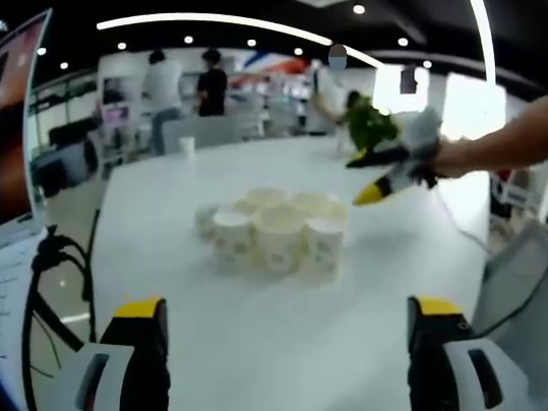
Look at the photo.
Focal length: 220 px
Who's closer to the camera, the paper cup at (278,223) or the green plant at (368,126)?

the paper cup

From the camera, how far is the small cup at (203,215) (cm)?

about 38.3 centimeters

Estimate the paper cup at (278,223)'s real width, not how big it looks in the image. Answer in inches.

about 2.3 inches

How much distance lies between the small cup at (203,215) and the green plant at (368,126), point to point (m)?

about 0.764 meters

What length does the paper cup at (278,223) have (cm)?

about 10.0 centimeters

